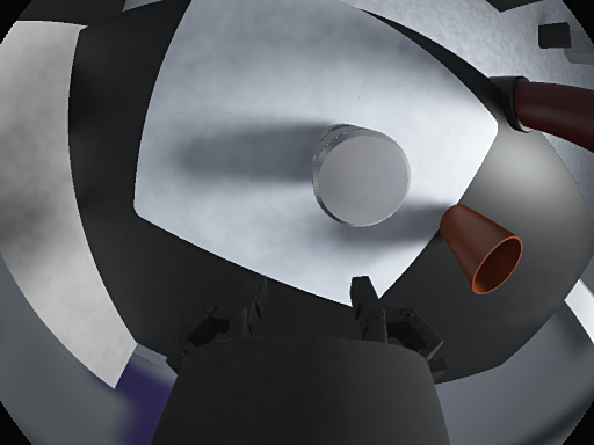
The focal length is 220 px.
<question>Compare the depth of the can seen at (x=359, y=174) and the cup seen at (x=477, y=245); which is closer to the camera?</question>
<answer>The can sits closer.</answer>
<question>How far would I have to move to get from the can seen at (x=359, y=174) to the cup seen at (x=477, y=245) in a straight line?</question>
<answer>Approximately 175 millimetres.</answer>
<question>Judging by depth only, is the spot at pixel (x=457, y=213) nearer to the viewer than the spot at pixel (x=396, y=253)? Return a boolean.</question>
<answer>True</answer>
<question>Please report how much more distance separates the camera from the spot at pixel (x=223, y=170) than from the spot at pixel (x=302, y=58).</question>
<answer>It's 68 millimetres farther away.</answer>
<question>depth from camera for the spot at pixel (x=91, y=342)</question>
<answer>332 millimetres from the camera.</answer>
<question>From the camera, how far is the spot at pixel (x=464, y=264)?</question>
<answer>Roughly 199 millimetres from the viewpoint.</answer>
<question>How far off is the spot at pixel (x=266, y=140) from whoever took this picture?</question>
<answer>Around 236 millimetres.</answer>
